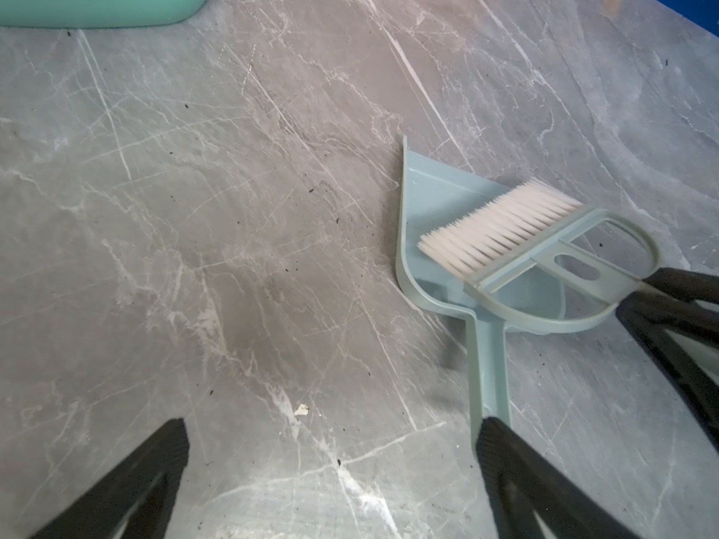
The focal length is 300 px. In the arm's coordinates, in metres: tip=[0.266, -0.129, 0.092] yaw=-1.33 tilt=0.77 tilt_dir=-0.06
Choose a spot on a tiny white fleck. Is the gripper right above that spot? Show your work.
Tiny white fleck: pixel (301, 409)
Going straight down, the gripper lands at: (291, 398)
Error right in the image ≈ 0.005 m
Error up in the image ≈ -0.006 m
Image right, in the arm's axes = (cos(yaw), sin(yaw)) = (cos(-1.33), sin(-1.33)) = (0.238, -0.971)
Image up, in the arm's axes = (-sin(yaw), cos(yaw)) = (0.971, 0.238)
Move = error right × image right + error up × image up = 0.005 × (0.238, -0.971) + (-0.006) × (0.971, 0.238) = (-0.005, -0.006) m
New position = tip + move = (0.266, -0.129) + (-0.005, -0.006) = (0.261, -0.135) m
Distance to move = √((-0.005)² + (-0.006)²) = 0.008 m
Lined up (within 0.02 m)? 0.008 < 0.02, so yes
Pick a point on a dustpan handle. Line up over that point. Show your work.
Dustpan handle: pixel (492, 368)
Going straight down, the gripper lands at: (291, 398)
Error right in the image ≈ 0.112 m
Error up in the image ≈ 0.014 m
Image right, in the arm's axes = (cos(yaw), sin(yaw)) = (cos(-1.33), sin(-1.33)) = (0.238, -0.971)
Image up, in the arm's axes = (-sin(yaw), cos(yaw)) = (0.971, 0.238)
Move = error right × image right + error up × image up = 0.112 × (0.238, -0.971) + 0.014 × (0.971, 0.238) = (0.040, -0.105) m
New position = tip + move = (0.266, -0.129) + (0.040, -0.105) = (0.306, -0.234) m
Distance to move = √(0.040² + (-0.105)²) = 0.112 m
Lined up already (within 0.02 m)? 0.112 ≥ 0.02, so no
